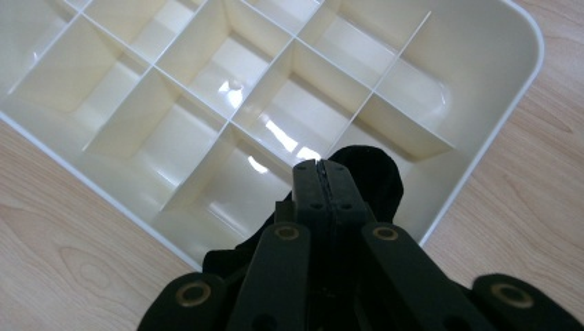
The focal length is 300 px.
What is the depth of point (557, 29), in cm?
23.3
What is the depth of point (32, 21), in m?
0.212
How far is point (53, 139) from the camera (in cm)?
15.7
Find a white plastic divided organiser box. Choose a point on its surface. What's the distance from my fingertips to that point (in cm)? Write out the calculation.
Where the fingertips would meet: pixel (315, 182), depth ≈ 11.2 cm
White plastic divided organiser box: pixel (183, 61), depth ≈ 20.0 cm
Ahead = object depth - fingertip depth = 20.0 - 11.2 = 8.8 cm
Right of the fingertips ≈ -8.1 cm
Down from the fingertips ≈ -7.6 cm
Distance = √(ahead² + right² + down²) = √(8.8² + (-8.1)² + (-7.6)²) = 14.2 cm
